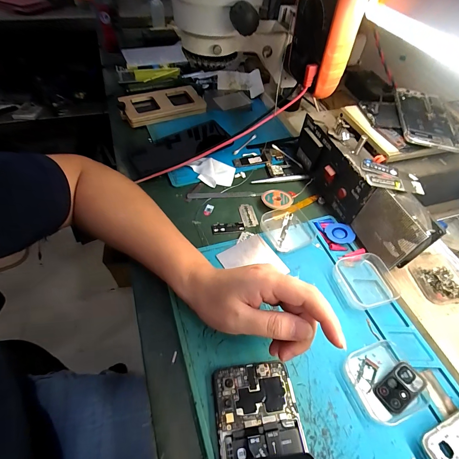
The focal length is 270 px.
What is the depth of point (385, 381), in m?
0.257
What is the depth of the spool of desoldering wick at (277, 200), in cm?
40.9
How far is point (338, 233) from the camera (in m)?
0.364
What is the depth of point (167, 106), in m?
0.527
